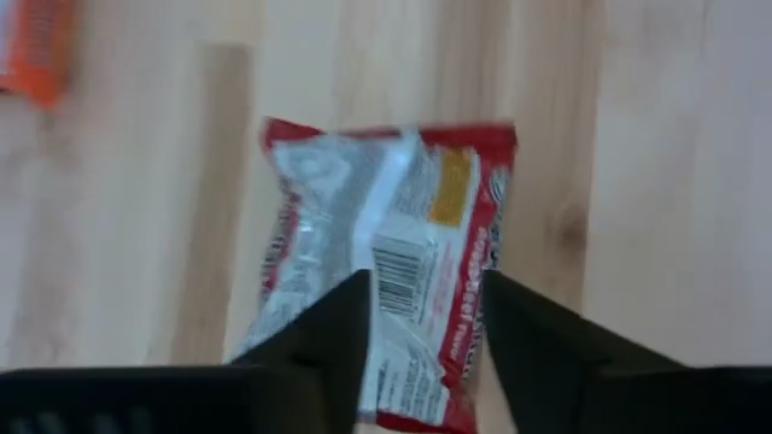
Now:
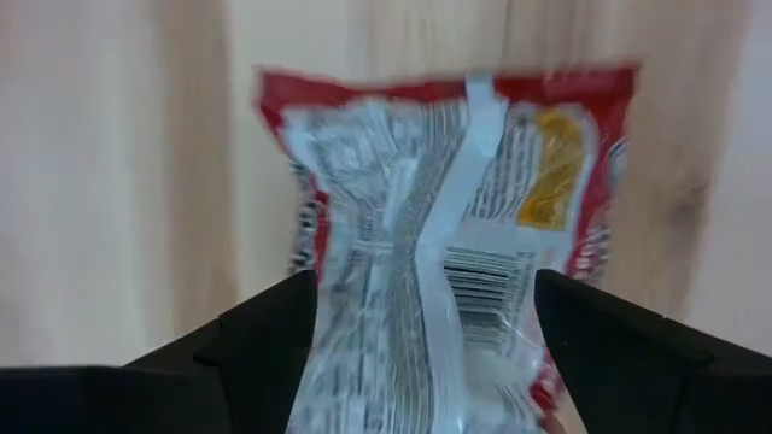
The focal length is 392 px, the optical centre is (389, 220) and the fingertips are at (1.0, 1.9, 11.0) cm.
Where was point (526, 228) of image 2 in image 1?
[433, 224]
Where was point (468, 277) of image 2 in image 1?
[389, 258]
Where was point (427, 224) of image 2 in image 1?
[361, 216]
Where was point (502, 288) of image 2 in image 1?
[415, 269]
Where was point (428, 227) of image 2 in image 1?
[362, 217]
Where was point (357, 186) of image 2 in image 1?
[318, 189]
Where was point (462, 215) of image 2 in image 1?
[386, 211]
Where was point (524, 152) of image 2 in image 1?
[430, 172]
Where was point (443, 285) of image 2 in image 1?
[370, 260]
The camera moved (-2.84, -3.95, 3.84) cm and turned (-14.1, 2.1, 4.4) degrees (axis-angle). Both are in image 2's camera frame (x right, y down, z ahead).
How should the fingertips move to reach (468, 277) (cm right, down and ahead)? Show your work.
Match in image 1: (389, 258)
Lens distortion: small
With the camera's turn undone = (389, 258) rotated by (14.1, -2.1, -4.4) degrees = (374, 161)
Disparity in y = 161 - 277 = -116 px
Pixels from centre = 161 - 220 = -59 px
Depth = (focal length * move down - pixels from centre * move ahead) / disparity = (392 * (-3.95) - (-59) * 3.84) / (-116) = (-1548.4 - (-226.56)) / (-116) = -1321.84 / (-116) = 11.4 cm
Right of the camera = (x - centre x) * depth / focal length = (468 - 389) * 11.4 / 392 = 2.3 cm
Down from the camera = (y - centre y) * depth / focal length = (277 - 220) * 11.4 / 392 = 1.7 cm
Offset = (right, down, depth) - fingertips = (2.3, 1.7, 11.4) - (1.0, 1.9, 11.0) = (1.3, -0.2, 0.4) cm
If I closed now, would that point be between the fingertips? maybe
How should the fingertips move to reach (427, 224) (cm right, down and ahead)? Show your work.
Match in image 1: (361, 216)
Lens distortion: small
With the camera's turn undone = (361, 216) rotated by (14.1, -2.1, -4.4) degrees = (341, 120)
Disparity in y = 120 - 224 = -104 px
Pixels from centre = 120 - 220 = -100 px
Depth = (focal length * move down - pixels from centre * move ahead) / disparity = (392 * (-3.95) - (-100) * 3.84) / (-104) = (-1548.4 - (-384)) / (-104) = -1164.4 / (-104) = 11.2 cm
Right of the camera = (x - centre x) * depth / focal length = (427 - 389) * 11.2 / 392 = 1.1 cm
Down from the camera = (y - centre y) * depth / focal length = (224 - 220) * 11.2 / 392 = 0.1 cm
Offset = (right, down, depth) - fingertips = (1.1, 0.1, 11.2) - (1.0, 1.9, 11.0) = (0.1, -1.8, 0.2) cm
If I closed now, would that point be between the fingertips? maybe
